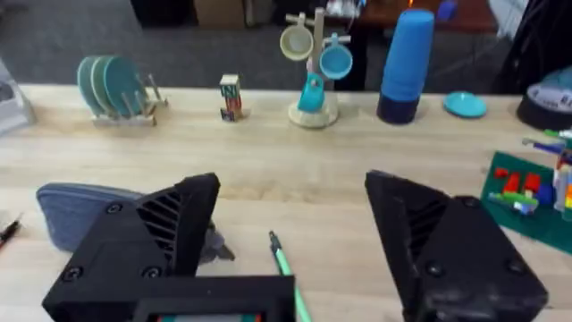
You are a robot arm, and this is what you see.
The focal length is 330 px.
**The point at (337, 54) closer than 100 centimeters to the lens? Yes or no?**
Yes

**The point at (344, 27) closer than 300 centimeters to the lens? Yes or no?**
Yes

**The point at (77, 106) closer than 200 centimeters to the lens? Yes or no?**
Yes

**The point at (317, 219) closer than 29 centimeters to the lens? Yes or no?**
No

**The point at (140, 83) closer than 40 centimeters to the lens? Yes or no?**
No

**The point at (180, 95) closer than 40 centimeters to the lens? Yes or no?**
No

